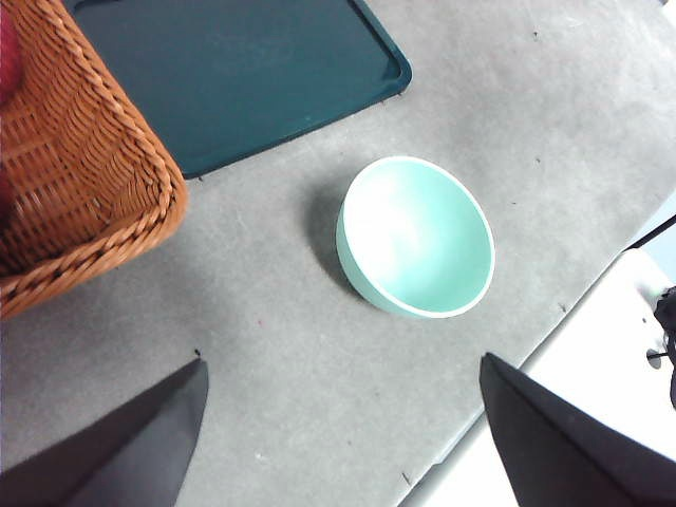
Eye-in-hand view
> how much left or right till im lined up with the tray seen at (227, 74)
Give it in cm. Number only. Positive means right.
-9.4
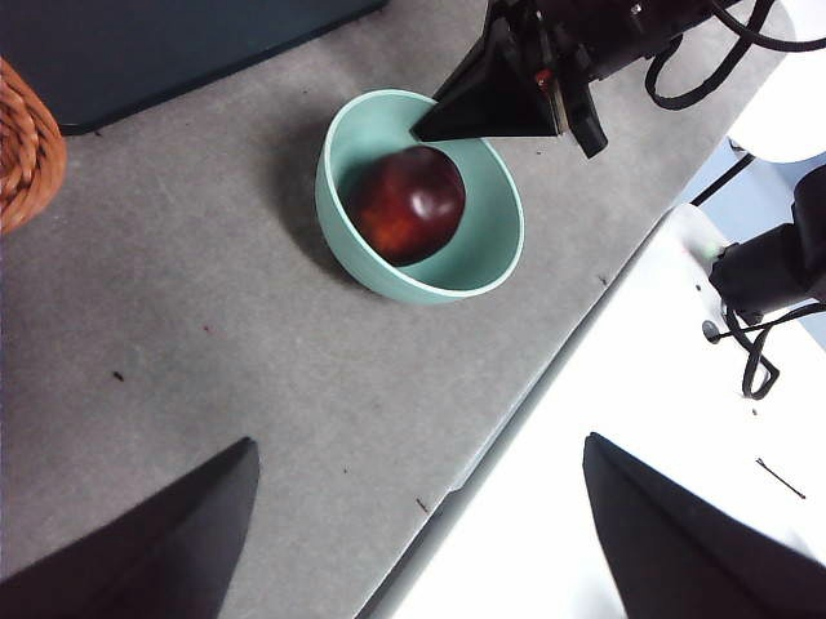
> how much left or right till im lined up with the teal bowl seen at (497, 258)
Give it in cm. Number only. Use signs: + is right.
4.0
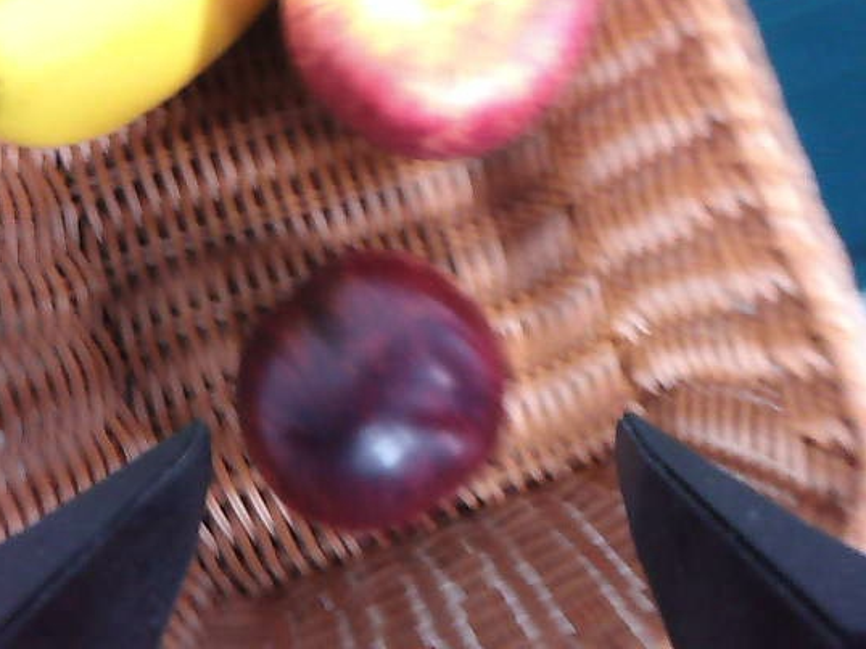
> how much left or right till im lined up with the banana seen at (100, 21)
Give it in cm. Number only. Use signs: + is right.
-6.4
